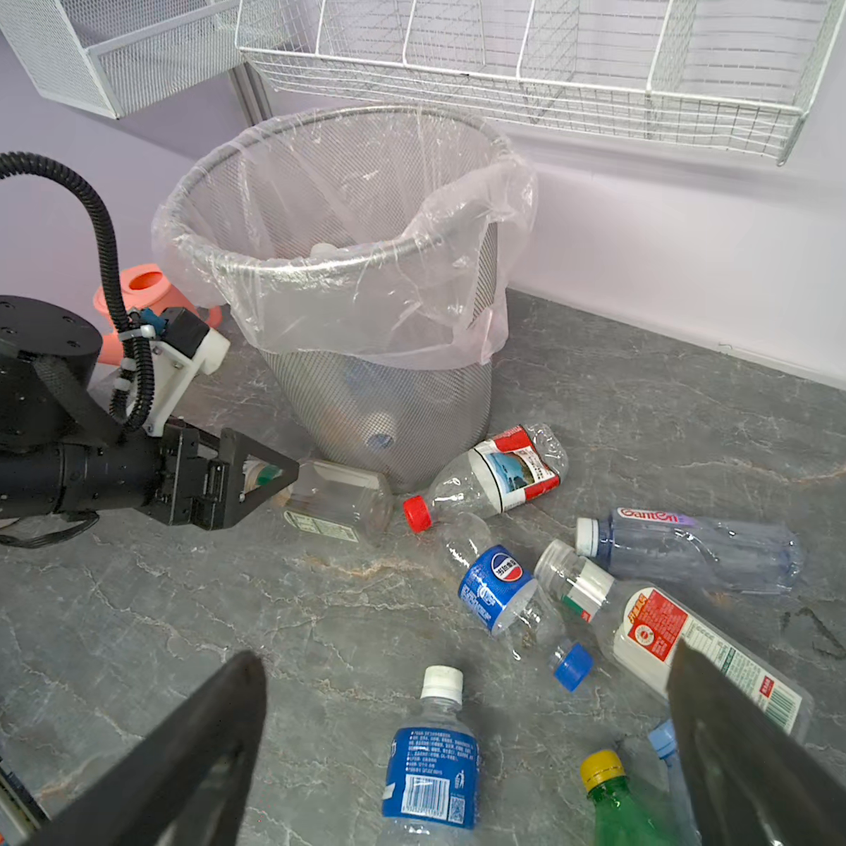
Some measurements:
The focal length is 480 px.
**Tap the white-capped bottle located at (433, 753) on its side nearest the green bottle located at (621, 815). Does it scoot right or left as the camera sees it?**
left

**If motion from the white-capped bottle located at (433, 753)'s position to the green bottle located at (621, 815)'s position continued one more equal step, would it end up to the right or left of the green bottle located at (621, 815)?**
right

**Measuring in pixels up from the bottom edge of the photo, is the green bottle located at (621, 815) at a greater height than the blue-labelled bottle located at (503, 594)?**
no

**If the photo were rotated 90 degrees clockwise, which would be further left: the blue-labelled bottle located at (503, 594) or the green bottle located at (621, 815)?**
the green bottle

